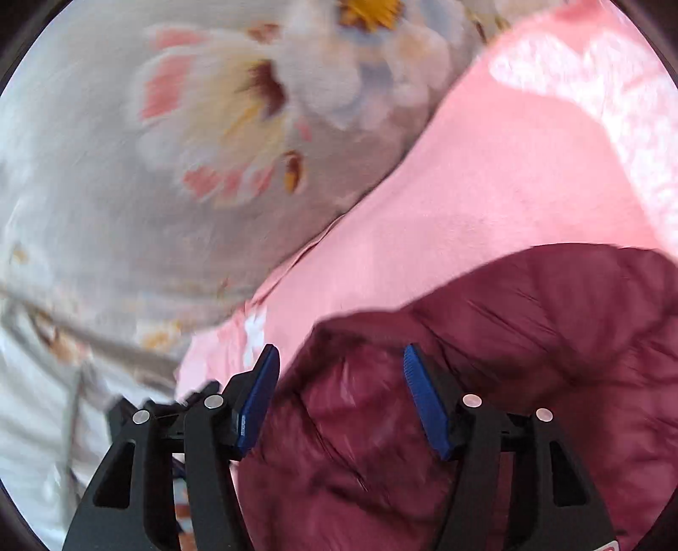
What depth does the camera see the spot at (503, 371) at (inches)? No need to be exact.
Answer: Roughly 5 in.
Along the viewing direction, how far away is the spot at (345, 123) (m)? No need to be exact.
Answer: I'd estimate 0.23 m.
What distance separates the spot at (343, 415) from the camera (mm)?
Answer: 215 mm from the camera.
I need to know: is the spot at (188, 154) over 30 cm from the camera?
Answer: No
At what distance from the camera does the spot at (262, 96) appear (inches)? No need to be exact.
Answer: It's about 7 in away.
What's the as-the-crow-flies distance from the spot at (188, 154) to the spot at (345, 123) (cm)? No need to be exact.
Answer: About 16 cm.
